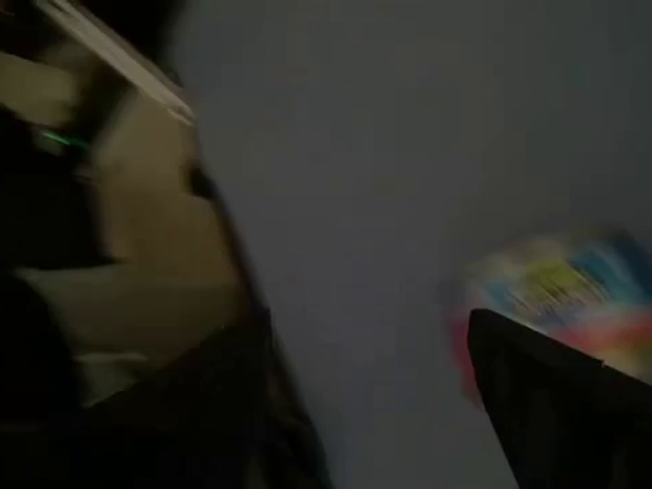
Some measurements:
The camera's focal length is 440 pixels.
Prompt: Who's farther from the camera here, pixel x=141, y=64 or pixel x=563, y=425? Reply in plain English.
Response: pixel x=141, y=64

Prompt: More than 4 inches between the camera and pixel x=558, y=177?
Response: Yep

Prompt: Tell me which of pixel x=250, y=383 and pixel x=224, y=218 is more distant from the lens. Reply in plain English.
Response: Pixel x=224, y=218 sits farther back.

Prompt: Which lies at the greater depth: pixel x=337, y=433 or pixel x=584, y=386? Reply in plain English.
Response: pixel x=337, y=433

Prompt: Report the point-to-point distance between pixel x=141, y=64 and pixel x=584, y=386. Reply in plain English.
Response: Roughly 16.9 inches.

